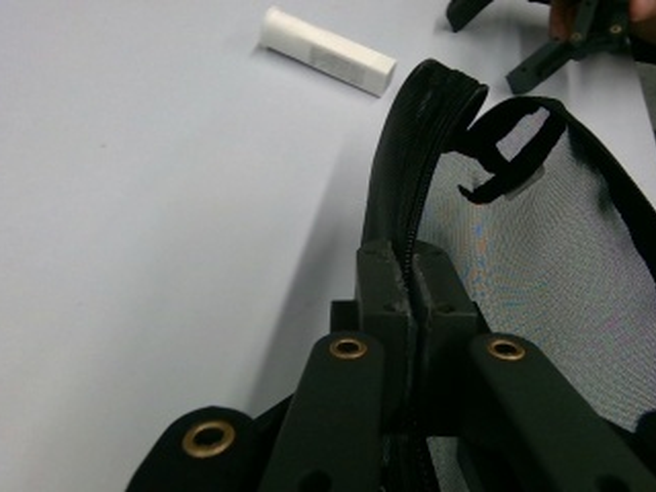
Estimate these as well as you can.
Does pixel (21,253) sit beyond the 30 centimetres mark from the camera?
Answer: No.
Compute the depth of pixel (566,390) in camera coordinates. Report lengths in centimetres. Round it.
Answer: 6 centimetres.
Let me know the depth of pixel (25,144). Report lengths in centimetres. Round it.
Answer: 25 centimetres.
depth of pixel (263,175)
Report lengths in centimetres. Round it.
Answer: 25 centimetres.
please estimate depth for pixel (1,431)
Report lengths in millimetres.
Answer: 171 millimetres.
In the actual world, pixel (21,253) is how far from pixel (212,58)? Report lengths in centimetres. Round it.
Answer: 17 centimetres.
